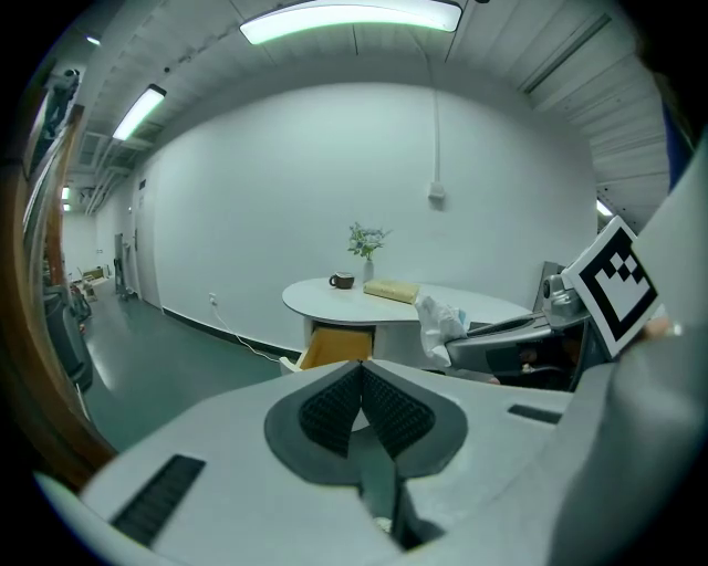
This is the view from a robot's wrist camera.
Work out which of pixel (364, 306) and pixel (399, 335) is closer to the camera. Use a full sentence. Answer: Of pixel (364, 306) and pixel (399, 335), the camera is closer to pixel (364, 306).
Less than 2000 mm between the lens and pixel (231, 237)? Answer: yes
Distance of pixel (436, 281) from the lens? Use a full sentence. Answer: Along the camera's viewing axis, pixel (436, 281) is 1021 mm out.
Out of pixel (481, 349) and pixel (248, 308), which one is the farther away? Use a full sentence. Answer: Of pixel (481, 349) and pixel (248, 308), the one with the larger depth is pixel (248, 308).
